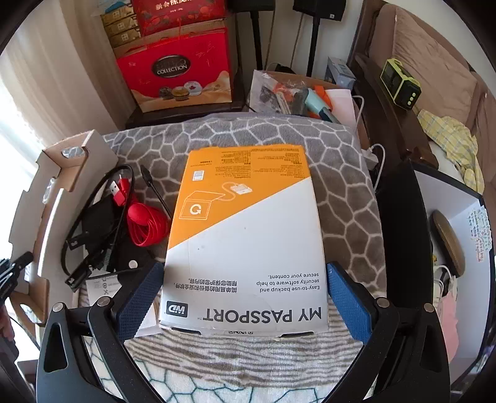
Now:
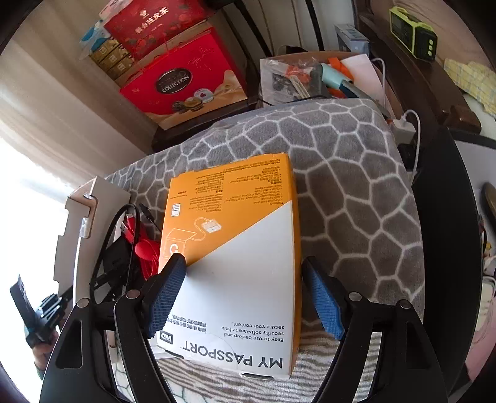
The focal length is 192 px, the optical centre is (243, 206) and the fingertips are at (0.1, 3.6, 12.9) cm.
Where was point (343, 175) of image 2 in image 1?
[327, 177]
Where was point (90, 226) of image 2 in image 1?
[73, 180]
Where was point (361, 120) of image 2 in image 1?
[343, 141]
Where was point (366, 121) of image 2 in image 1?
[347, 143]
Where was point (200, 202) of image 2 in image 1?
[227, 170]
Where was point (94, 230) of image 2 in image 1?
[78, 186]
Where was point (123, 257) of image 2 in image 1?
[106, 221]
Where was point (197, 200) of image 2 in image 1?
[224, 168]
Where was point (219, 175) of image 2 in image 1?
[245, 152]
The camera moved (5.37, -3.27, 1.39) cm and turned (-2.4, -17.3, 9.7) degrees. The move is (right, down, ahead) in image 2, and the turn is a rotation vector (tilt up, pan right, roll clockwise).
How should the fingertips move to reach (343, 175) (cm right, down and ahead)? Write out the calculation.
In image 1: (327, 177)
Lens distortion: large, but it mostly cancels out here
With the camera's turn undone = (327, 177) rotated by (2.4, 17.3, -9.7) degrees = (402, 139)
Shift in x = 402 − 343 = 59 px
Pixels from centre = 402 − 243 = 159 px
Depth = (focal length × move right − pixels from centre × move ahead) ÷ shift = (192 × 5.37 − 159 × 1.39) ÷ 59 = (1031.04 − 221.01) ÷ 59 = 810.03 ÷ 59 = 13.7 cm
Right of the camera ≈ 8.1 cm
Down from the camera ≈ -2.4 cm
Offset = (right, down, depth) − fingertips = (8.1, -2.4, 13.7) − (0.1, 3.6, 12.9) = (8.0, -6.0, 0.8) cm
Between the fingers? no
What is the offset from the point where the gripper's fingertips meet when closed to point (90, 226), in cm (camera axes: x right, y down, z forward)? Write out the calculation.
In image 1: (73, 180)
Lens distortion: large, but it mostly cancels out here
With the camera's turn undone = (73, 180) rotated by (2.4, 17.3, -9.7) degrees = (154, 197)
Shift in x = 154 − 90 = 64 px
Pixels from centre = 154 − 243 = -89 px
Depth = (focal length × move right − pixels from centre × move ahead) ÷ shift = (192 × 5.37 − (-89) × 1.39) ÷ 64 = (1031.04 − (-123.71)) ÷ 64 = 1154.75 ÷ 64 = 18.0 cm
Right of the camera ≈ -18.9 cm
Down from the camera ≈ 2.5 cm
Offset = (right, down, depth) − fingertips = (-18.9, 2.5, 18.0) − (0.1, 3.6, 12.9) = (-19.0, -1.1, 5.1) cm
Between the fingers? no
